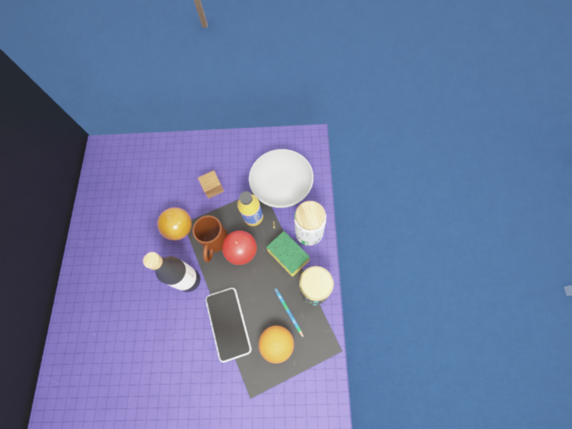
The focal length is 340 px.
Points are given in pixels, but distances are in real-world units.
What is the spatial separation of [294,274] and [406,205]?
1.182 meters

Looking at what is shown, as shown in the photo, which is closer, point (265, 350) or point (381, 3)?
point (265, 350)

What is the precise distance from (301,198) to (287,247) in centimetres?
13.9

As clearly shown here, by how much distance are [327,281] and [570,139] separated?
201.5 cm

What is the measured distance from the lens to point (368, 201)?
1850 millimetres

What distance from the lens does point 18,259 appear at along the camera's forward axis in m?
0.766

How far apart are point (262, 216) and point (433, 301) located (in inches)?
45.55

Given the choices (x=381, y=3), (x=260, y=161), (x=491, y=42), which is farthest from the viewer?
(x=381, y=3)

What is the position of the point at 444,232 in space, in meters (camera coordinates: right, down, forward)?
(0.825, 0.095, 1.770)

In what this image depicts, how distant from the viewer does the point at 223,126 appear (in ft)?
6.762

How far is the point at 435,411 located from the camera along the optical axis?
4.895ft

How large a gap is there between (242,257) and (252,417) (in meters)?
0.352

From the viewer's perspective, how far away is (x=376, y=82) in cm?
212.5

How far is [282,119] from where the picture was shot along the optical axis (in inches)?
81.17

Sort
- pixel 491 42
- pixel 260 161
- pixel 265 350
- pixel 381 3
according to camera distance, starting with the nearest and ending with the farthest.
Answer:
pixel 265 350
pixel 260 161
pixel 491 42
pixel 381 3

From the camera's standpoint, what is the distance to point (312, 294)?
2.393 ft

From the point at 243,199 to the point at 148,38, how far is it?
6.979 ft

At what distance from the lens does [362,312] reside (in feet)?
5.413

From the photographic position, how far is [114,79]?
2.230 metres

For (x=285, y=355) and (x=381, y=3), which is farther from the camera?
(x=381, y=3)

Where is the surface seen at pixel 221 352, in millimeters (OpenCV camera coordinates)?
(-151, 321, 792)

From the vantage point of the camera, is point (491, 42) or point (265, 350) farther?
point (491, 42)

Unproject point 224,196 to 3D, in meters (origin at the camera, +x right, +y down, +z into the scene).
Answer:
(-0.171, -0.049, 0.941)
